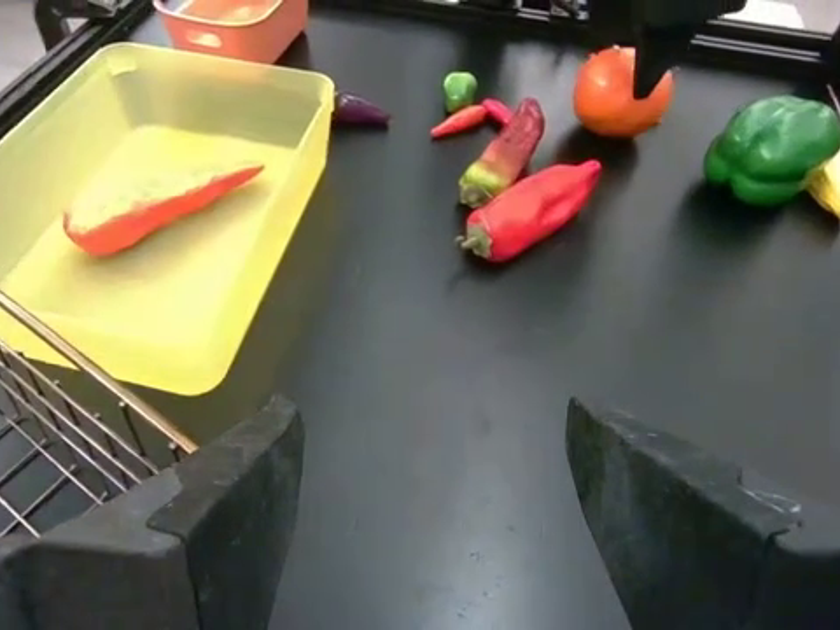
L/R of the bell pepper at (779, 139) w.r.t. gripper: right
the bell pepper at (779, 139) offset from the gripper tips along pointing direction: 13.2 in
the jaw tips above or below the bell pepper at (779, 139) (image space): below
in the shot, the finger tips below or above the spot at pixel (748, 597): above
